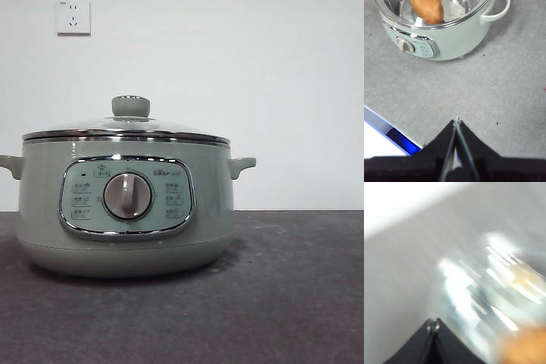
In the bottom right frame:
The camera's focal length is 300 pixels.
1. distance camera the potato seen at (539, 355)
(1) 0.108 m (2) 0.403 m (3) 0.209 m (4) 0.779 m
(2)
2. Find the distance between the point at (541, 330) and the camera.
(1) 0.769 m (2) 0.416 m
(2)
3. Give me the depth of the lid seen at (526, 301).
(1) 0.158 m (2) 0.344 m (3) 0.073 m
(2)
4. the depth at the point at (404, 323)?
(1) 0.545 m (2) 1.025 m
(1)
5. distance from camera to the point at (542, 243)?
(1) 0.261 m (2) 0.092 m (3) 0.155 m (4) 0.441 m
(4)
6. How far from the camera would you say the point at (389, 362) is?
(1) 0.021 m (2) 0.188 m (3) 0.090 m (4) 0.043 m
(3)
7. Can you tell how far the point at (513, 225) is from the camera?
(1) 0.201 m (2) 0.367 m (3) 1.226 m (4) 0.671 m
(4)
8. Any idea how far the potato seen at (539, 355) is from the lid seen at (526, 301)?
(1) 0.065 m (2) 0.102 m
(2)
